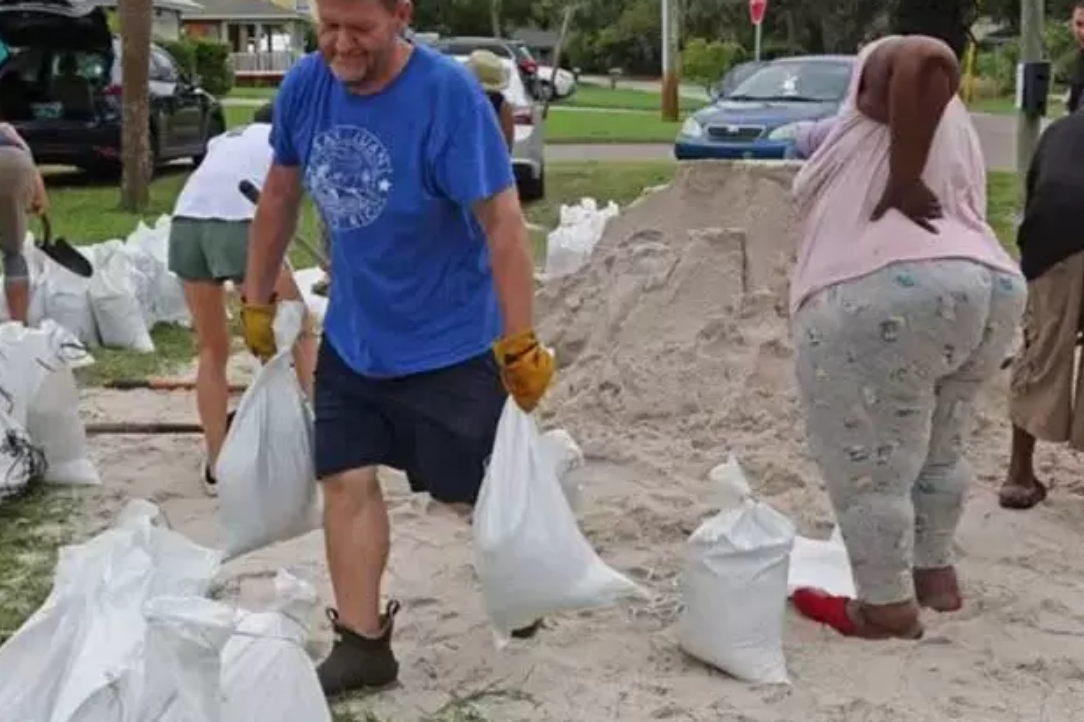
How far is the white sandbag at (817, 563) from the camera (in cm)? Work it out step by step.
Edges: (834, 527), (834, 595)
True size: about 18.6 cm
Size in the image = 595 - 527 = 68 px
Focal length: about 1720 px
Depth = focal length * true size / size in the image = 1720 * 18.6 / 68 = 470.5 cm
